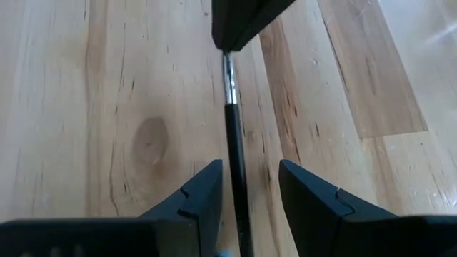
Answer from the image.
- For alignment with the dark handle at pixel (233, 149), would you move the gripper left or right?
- The dark handle at pixel (233, 149)? left.
